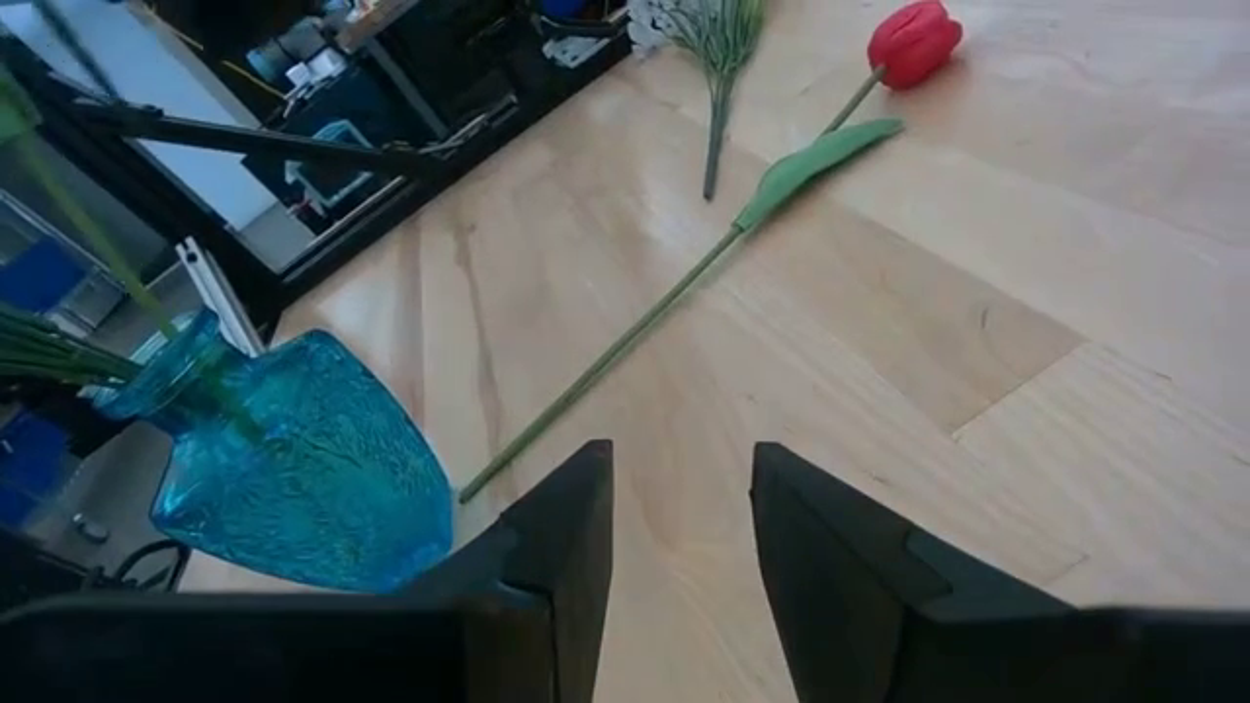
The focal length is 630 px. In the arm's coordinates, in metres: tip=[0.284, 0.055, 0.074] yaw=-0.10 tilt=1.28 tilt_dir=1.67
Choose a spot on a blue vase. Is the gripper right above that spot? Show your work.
Blue vase: pixel (305, 491)
Going straight down, the gripper lands at: (860, 649)
Gap right in the image: about -0.151 m
Gap up in the image: about 0.062 m
Image right, in the arm's axes = (cos(yaw), sin(yaw)) = (cos(-0.10), sin(-0.10)) = (0.995, -0.100)
Image up, in the arm's axes = (-sin(yaw), cos(yaw)) = (0.100, 0.995)
Move = gap right * image right + gap up * image up = -0.151 * (0.995, -0.100) + 0.062 * (0.100, 0.995) = (-0.144, 0.077) m
Goal = tip + move = (0.284, 0.055) + (-0.144, 0.077) = (0.140, 0.132) m
Length of the move = sqrt((-0.144)^2 + 0.077^2) = 0.163 m
Lined up (within 0.02 m)? 0.163 >= 0.02, so no
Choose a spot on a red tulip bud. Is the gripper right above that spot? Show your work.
Red tulip bud: pixel (913, 41)
Going straight down, the gripper lands at: (860, 649)
Gap right in the image: about 0.106 m
Gap up in the image: about 0.251 m
Image right, in the arm's axes = (cos(yaw), sin(yaw)) = (cos(-0.10), sin(-0.10)) = (0.995, -0.100)
Image up, in the arm's axes = (-sin(yaw), cos(yaw)) = (0.100, 0.995)
Move = gap right * image right + gap up * image up = 0.106 * (0.995, -0.100) + 0.251 * (0.100, 0.995) = (0.131, 0.239) m
Goal = tip + move = (0.284, 0.055) + (0.131, 0.239) = (0.415, 0.294) m
Length of the move = sqrt(0.131^2 + 0.239^2) = 0.273 m
Lined up (within 0.02 m)? 0.273 >= 0.02, so no
